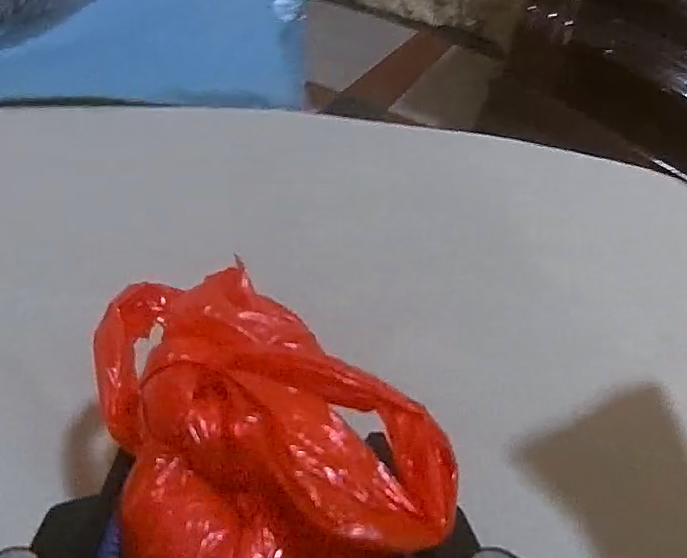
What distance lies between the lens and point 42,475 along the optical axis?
5.99 inches

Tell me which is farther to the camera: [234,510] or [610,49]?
[610,49]

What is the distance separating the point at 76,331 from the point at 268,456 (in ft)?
0.44

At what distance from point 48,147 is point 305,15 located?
5.656 feet

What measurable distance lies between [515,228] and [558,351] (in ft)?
0.24

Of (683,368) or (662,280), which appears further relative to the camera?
(662,280)

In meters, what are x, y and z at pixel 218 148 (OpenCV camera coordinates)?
(-0.058, -0.062, 0.279)

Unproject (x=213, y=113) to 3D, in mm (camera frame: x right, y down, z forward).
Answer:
(-64, -85, 300)

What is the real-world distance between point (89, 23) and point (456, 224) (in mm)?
287

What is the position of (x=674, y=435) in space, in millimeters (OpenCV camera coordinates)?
(130, 58, 207)

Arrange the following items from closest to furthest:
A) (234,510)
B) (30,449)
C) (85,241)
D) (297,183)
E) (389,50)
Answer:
(234,510), (30,449), (85,241), (297,183), (389,50)

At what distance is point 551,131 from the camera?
112.7 centimetres

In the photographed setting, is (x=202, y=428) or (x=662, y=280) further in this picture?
(x=662, y=280)

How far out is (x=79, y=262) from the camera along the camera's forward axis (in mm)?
213

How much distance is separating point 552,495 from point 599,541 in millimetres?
22

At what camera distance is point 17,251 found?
211 mm

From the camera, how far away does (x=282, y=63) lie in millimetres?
375

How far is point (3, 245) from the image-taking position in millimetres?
212

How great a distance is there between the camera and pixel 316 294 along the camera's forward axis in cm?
22.3

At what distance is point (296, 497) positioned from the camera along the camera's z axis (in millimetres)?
79

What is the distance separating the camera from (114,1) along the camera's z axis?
0.41 meters

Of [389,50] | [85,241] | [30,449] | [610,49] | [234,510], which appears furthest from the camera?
[389,50]

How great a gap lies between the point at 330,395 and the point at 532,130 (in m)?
1.16
